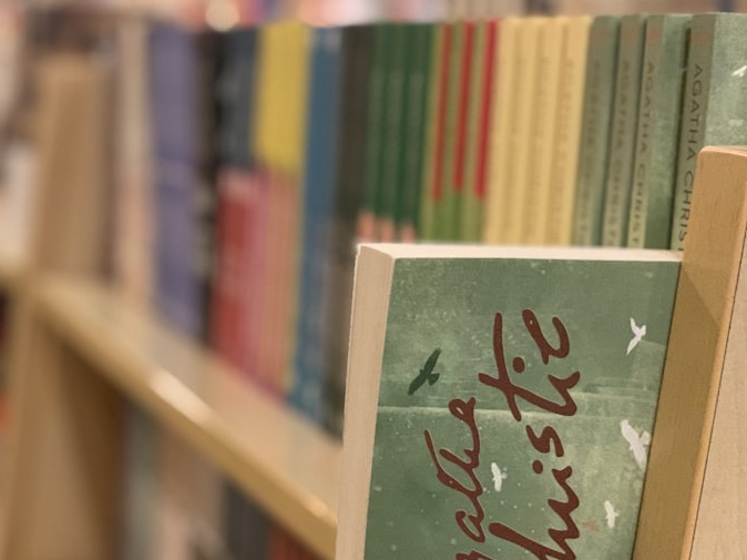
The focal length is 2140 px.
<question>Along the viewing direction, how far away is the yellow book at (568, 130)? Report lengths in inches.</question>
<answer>29.7</answer>
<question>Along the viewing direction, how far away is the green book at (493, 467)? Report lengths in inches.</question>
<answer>25.9</answer>
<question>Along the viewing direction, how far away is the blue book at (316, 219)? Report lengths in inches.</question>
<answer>38.2</answer>
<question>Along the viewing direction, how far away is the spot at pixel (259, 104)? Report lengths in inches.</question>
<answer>41.0</answer>
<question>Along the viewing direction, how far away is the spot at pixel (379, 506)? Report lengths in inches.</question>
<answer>25.9</answer>
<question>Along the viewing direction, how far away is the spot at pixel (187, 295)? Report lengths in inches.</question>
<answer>45.8</answer>
